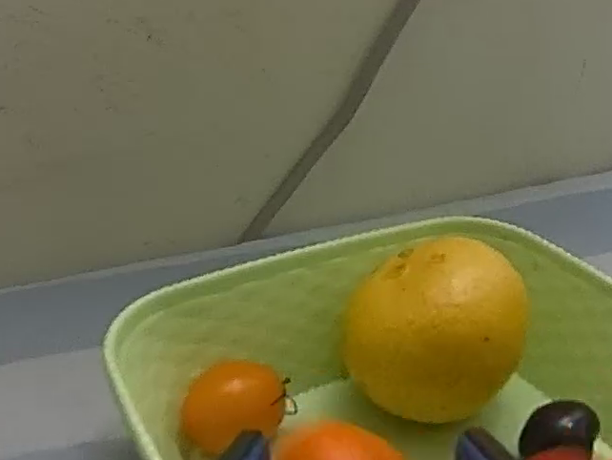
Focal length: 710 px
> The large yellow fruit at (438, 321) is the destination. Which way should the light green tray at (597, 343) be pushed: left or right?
left
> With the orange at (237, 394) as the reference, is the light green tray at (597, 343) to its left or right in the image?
right
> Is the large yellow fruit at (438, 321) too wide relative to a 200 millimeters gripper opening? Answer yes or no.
no
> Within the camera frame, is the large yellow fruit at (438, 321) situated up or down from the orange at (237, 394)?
up
